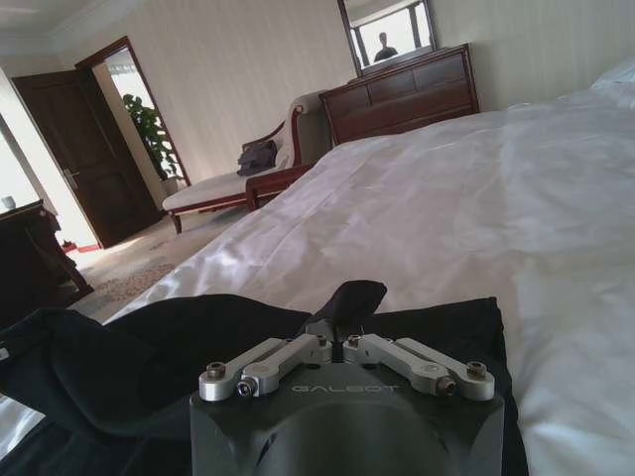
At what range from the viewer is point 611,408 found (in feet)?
0.868

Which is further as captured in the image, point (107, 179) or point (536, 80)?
point (107, 179)

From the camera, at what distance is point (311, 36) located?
346.7 cm

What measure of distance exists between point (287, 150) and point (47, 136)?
278.6cm

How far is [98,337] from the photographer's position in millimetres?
387

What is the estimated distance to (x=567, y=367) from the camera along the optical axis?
0.300m

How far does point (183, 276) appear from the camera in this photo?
78.0 centimetres

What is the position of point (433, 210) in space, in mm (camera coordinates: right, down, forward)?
(210, -53, 680)

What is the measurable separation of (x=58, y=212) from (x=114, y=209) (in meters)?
0.626

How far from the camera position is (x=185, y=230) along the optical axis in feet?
13.589

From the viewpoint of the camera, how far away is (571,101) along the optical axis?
122.8 centimetres

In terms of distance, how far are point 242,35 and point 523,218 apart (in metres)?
3.815

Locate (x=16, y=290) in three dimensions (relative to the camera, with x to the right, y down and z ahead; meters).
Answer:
(-2.275, 0.375, 2.953)

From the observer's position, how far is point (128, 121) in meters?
4.966

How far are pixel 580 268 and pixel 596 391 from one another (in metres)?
0.179

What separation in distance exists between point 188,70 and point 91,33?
130.0cm

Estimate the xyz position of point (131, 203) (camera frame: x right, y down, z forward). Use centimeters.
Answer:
(-231.3, -47.8, 493.2)

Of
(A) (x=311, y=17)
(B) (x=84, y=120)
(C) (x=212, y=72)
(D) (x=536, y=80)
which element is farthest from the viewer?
(B) (x=84, y=120)

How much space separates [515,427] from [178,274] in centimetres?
68.3

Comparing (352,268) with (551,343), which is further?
(352,268)

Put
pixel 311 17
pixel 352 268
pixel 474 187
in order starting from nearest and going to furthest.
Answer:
pixel 352 268 → pixel 474 187 → pixel 311 17

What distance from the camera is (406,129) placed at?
3.040m

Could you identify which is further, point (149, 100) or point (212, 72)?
point (149, 100)
